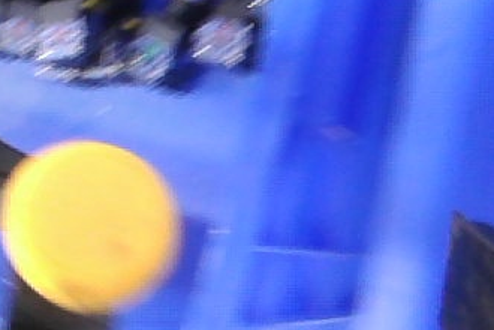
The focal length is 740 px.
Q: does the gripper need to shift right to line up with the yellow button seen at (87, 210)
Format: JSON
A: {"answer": false}
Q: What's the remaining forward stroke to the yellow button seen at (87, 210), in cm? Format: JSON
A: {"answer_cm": 4.8}
